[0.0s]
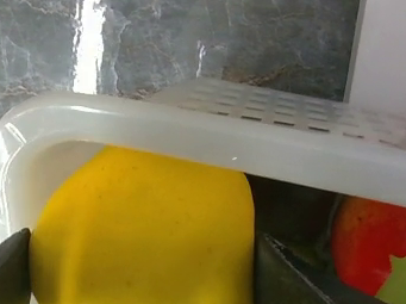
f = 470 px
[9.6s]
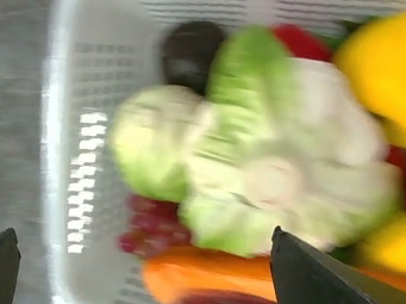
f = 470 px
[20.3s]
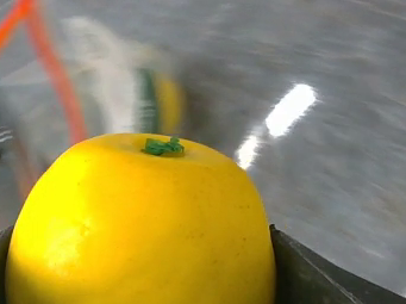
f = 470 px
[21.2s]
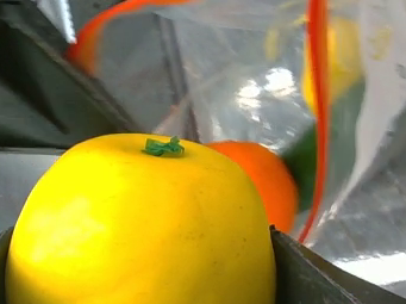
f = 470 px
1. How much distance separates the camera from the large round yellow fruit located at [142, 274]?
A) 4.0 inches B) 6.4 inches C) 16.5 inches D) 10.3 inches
A
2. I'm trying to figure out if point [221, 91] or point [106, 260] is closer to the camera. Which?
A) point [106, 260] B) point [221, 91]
A
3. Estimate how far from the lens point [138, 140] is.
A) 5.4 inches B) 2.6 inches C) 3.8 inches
A
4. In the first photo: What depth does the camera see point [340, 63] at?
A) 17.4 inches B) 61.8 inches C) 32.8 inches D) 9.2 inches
D
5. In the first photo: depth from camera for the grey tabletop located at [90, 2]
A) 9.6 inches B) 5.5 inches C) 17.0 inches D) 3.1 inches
A
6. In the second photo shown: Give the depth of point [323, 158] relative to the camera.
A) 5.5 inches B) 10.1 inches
B
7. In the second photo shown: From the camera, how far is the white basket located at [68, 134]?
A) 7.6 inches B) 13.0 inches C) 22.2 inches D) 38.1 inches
B
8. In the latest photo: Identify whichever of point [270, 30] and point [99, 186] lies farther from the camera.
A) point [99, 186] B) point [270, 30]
B
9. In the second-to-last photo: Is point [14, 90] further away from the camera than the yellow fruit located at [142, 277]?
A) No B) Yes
B
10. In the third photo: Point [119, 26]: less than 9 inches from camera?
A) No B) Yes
A
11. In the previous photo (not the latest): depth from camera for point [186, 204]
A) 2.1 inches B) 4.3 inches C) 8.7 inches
B
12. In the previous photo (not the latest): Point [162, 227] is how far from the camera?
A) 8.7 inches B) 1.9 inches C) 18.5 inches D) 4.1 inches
D
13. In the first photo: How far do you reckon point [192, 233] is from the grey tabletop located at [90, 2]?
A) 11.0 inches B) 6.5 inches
B
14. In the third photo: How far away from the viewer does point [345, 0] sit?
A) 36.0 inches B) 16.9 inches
B
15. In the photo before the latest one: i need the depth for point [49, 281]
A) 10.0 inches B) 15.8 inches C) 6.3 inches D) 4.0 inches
D
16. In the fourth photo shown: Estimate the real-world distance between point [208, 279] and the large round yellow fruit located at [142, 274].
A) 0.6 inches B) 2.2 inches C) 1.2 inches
A
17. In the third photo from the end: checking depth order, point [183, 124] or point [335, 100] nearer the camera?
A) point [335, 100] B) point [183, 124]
A
